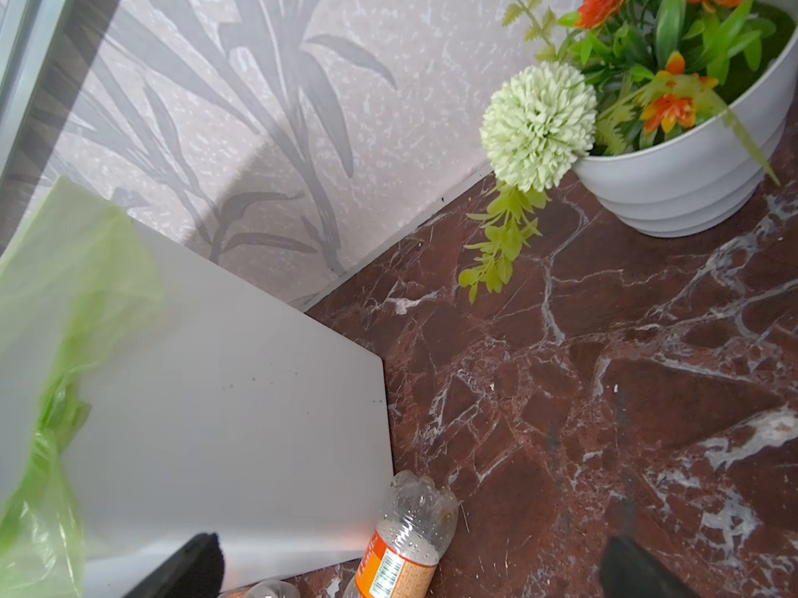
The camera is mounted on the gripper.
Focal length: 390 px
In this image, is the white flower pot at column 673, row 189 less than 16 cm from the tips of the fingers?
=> No
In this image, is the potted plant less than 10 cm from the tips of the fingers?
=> No
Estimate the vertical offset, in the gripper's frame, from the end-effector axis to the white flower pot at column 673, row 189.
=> Up by 5.5 cm
